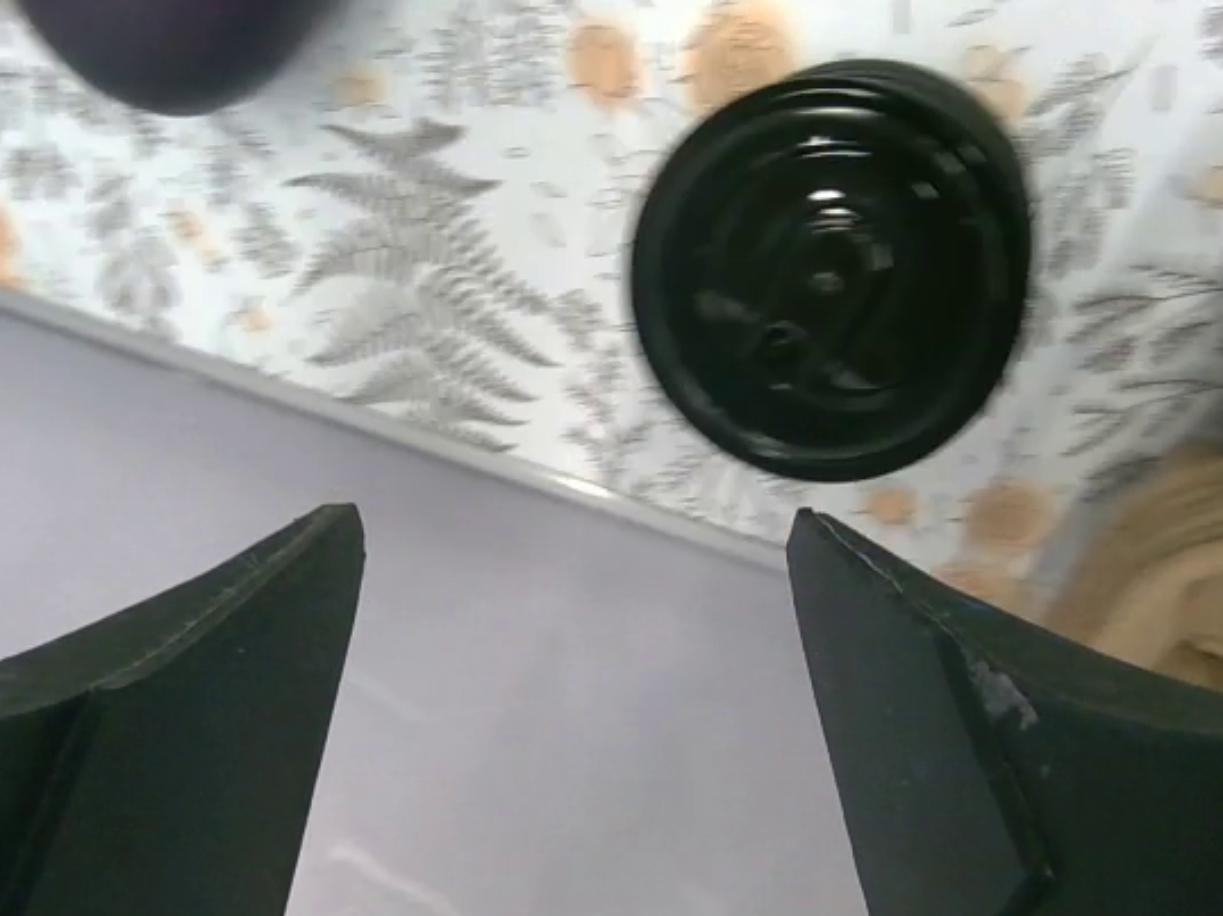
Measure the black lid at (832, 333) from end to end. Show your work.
Physical size: about 9.5 cm
Opposite edges: (832, 64), (832, 480)
Size in the image = 480 - 64 = 416 px
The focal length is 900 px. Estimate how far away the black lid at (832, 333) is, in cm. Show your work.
Depth = focal length * physical size / size in the image = 900 * 9.5 / 416 = 20.6 cm
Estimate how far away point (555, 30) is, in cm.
25.5
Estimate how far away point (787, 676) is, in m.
0.351
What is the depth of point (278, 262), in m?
0.328
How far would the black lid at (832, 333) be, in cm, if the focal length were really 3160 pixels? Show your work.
Depth = focal length * physical size / size in the image = 3160 * 9.5 / 416 = 72.2 cm
